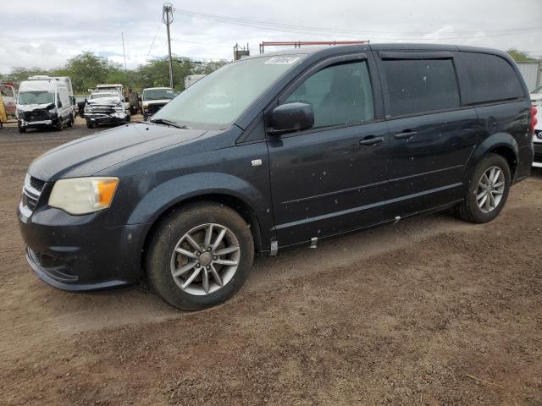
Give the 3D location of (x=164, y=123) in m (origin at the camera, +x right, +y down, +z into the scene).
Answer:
(-0.90, -0.68, 3.65)

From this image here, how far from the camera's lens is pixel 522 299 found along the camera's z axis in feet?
10.2

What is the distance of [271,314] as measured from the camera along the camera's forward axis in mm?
3002

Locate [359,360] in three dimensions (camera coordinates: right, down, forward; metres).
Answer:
(0.50, 0.90, 2.44)

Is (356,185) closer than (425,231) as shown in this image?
Yes

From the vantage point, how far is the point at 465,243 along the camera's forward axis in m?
4.23

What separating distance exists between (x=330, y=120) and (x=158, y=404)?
91.2 inches

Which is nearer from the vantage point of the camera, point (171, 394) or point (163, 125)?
point (171, 394)

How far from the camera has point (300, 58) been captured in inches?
132

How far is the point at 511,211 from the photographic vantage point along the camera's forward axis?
5246 mm

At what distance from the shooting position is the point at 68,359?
8.36ft

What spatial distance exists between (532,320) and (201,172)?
239 cm

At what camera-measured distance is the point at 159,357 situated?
8.30 ft

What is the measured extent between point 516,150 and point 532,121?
18.1 inches

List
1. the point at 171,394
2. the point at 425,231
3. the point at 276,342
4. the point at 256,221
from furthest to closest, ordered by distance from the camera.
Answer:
the point at 425,231
the point at 256,221
the point at 276,342
the point at 171,394

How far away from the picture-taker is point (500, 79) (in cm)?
455

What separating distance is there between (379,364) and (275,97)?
6.34 ft

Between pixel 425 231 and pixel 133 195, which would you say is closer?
pixel 133 195

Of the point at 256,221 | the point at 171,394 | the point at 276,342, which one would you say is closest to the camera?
the point at 171,394

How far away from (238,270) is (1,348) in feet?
5.12

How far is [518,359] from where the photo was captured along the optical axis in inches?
95.7

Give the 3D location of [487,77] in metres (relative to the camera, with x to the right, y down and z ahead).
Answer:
(2.23, -1.30, 4.44)

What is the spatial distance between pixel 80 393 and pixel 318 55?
280cm
